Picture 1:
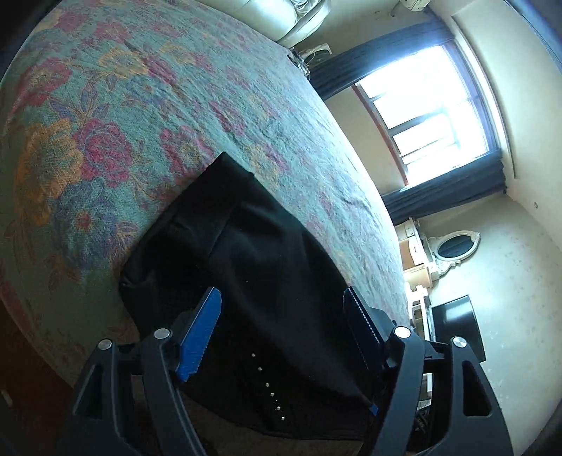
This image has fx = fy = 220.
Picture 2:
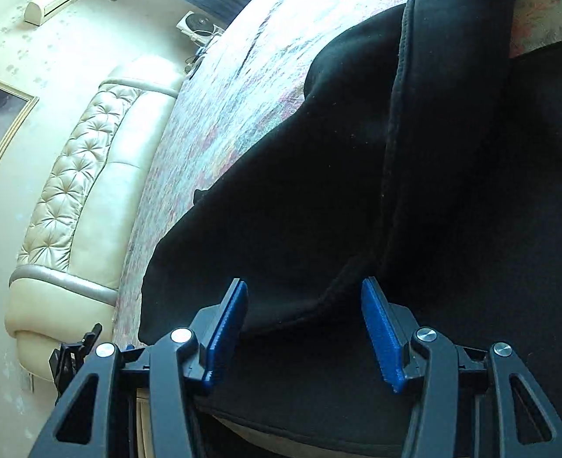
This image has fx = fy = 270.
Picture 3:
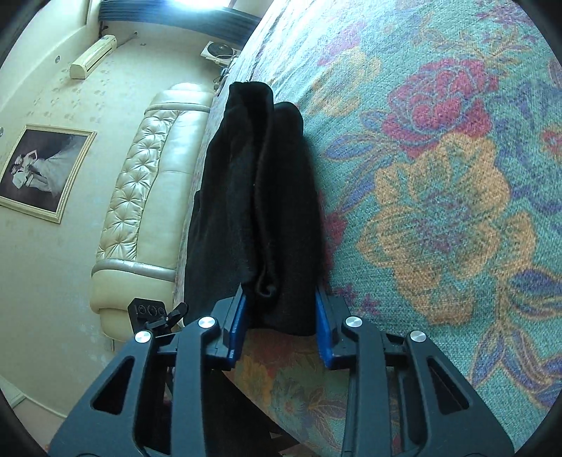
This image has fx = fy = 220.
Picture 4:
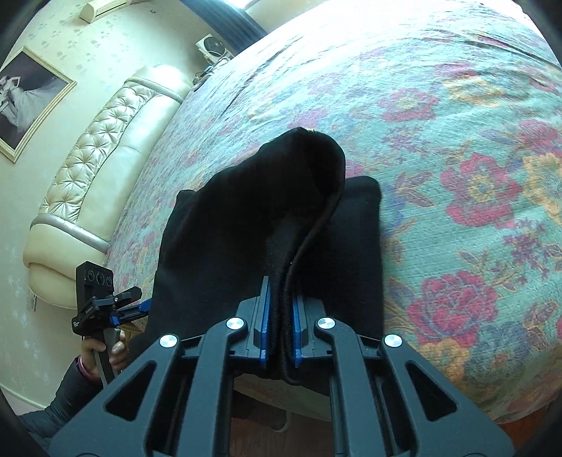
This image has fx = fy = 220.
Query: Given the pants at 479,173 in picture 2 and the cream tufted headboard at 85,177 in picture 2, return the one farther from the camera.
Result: cream tufted headboard
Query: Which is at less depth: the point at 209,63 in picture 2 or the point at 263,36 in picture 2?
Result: point at 263,36 in picture 2
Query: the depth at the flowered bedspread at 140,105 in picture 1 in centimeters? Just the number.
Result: 15.7
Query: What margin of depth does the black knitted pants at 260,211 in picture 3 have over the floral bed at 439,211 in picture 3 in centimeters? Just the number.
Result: 6.0
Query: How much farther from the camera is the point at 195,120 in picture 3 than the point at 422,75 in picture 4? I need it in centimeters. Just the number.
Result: 121.4
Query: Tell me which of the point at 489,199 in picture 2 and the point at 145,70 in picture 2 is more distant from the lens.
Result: point at 145,70 in picture 2
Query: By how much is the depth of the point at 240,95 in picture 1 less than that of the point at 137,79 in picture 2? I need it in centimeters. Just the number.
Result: 110.4
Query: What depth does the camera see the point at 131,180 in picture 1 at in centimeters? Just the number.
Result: 13.9
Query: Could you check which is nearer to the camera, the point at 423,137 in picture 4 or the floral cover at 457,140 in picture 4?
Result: floral cover at 457,140 in picture 4
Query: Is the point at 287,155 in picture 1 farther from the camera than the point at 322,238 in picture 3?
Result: Yes.
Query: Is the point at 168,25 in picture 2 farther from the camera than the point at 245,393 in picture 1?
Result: Yes.
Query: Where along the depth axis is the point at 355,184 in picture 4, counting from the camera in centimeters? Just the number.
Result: 18.7
